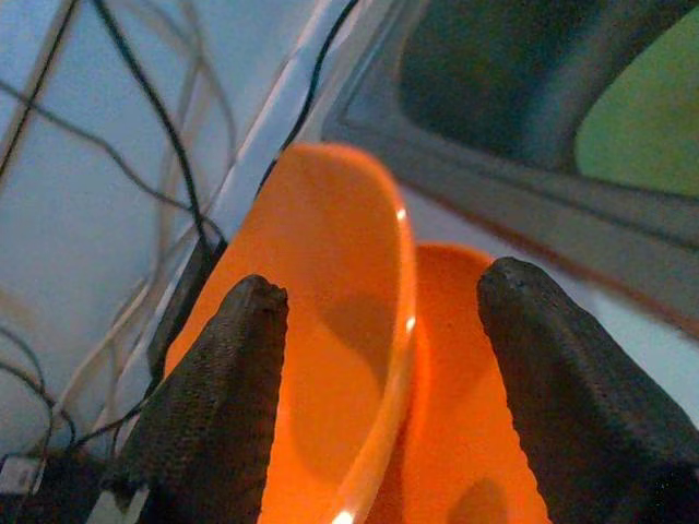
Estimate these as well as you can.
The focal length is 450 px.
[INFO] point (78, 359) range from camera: 435 mm
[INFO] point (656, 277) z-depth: 126 mm
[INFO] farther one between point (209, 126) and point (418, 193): point (209, 126)
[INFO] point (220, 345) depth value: 75 mm
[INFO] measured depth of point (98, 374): 450 mm
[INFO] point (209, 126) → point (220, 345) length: 359 mm
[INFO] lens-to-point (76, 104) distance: 332 mm
